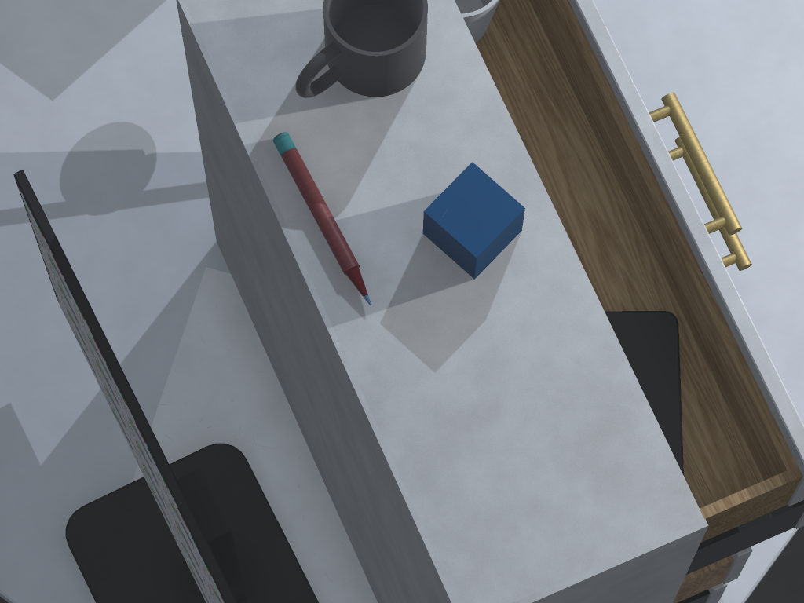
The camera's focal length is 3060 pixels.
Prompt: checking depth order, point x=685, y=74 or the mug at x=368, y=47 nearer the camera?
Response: the mug at x=368, y=47

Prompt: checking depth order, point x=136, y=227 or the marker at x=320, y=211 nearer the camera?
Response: the marker at x=320, y=211

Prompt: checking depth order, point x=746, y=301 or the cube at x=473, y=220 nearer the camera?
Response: the cube at x=473, y=220

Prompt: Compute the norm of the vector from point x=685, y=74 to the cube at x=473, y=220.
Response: 0.74 m

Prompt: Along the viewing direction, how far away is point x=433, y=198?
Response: 2.13 m

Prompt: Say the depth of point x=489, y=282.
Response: 2.11 m

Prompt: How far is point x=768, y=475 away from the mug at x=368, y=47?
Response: 0.41 m

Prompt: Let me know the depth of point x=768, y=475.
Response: 2.16 m

